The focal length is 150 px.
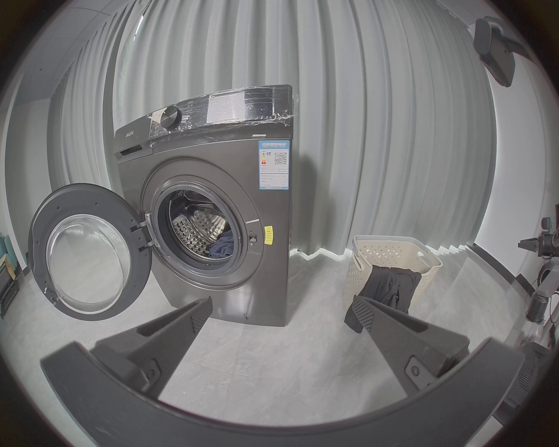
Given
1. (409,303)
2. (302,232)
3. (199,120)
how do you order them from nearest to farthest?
(199,120)
(409,303)
(302,232)

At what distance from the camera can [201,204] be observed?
707mm

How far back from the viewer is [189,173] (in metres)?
0.35

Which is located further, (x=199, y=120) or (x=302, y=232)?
(x=302, y=232)

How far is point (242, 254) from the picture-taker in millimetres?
437

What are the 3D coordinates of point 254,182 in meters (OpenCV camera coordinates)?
(-0.057, -0.093, 0.342)

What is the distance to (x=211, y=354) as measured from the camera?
1.502ft

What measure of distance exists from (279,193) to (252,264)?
0.769 feet

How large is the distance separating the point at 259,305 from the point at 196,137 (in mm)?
570

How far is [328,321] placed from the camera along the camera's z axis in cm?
61.3

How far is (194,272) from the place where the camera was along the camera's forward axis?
19.15 inches

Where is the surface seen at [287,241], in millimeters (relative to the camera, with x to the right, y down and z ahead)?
(21, 51, 401)

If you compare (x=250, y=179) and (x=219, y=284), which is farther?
(x=219, y=284)

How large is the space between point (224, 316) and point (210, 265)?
0.26 metres

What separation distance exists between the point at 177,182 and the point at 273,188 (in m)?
0.27

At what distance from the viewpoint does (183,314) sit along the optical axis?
0.07m

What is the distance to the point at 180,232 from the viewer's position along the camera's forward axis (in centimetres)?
65.8

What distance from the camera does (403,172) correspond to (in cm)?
79.7

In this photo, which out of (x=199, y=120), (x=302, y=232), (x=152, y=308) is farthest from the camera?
(x=302, y=232)

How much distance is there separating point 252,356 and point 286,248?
477mm

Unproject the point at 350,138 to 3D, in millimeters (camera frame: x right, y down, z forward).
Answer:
(415, -495, 768)

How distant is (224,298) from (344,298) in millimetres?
583

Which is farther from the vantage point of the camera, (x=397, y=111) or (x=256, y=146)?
(x=397, y=111)
